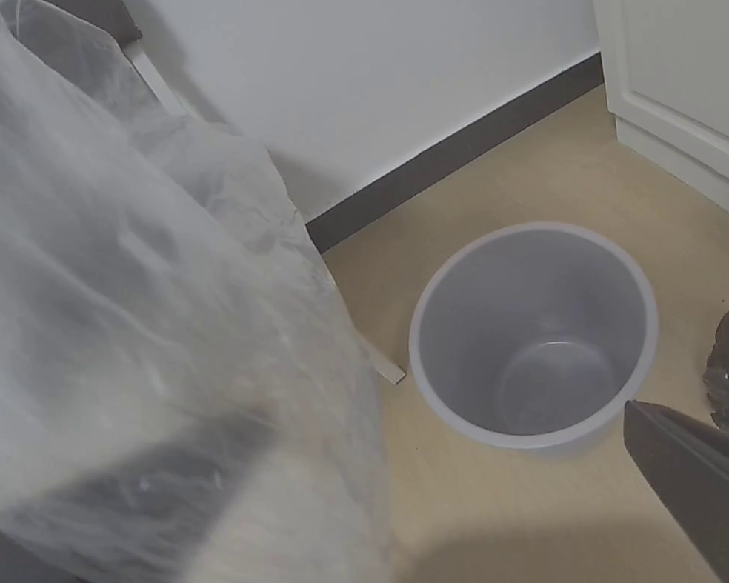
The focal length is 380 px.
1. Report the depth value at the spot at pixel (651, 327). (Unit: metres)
0.25 metres
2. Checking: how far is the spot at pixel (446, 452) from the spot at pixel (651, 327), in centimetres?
36 centimetres
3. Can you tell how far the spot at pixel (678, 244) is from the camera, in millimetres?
484 millimetres
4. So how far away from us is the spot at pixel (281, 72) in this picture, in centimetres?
63 centimetres
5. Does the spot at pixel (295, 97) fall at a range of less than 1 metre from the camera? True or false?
true
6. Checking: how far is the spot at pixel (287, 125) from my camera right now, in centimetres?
70 centimetres
